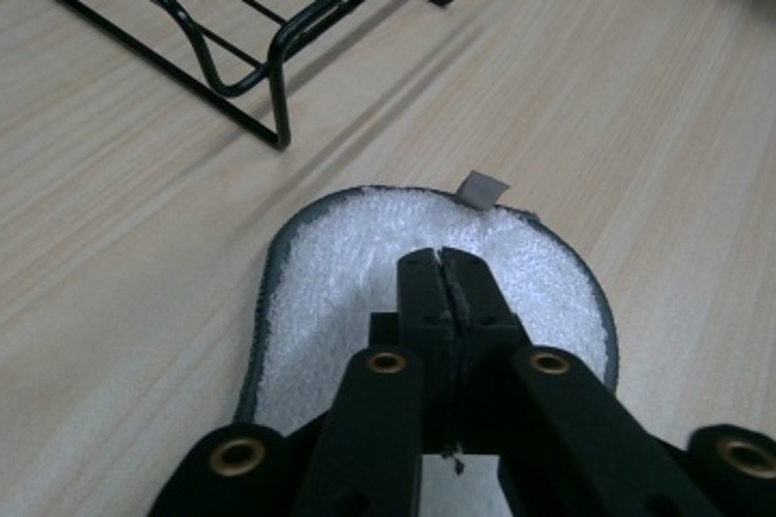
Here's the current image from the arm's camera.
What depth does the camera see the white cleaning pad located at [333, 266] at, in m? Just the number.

0.135

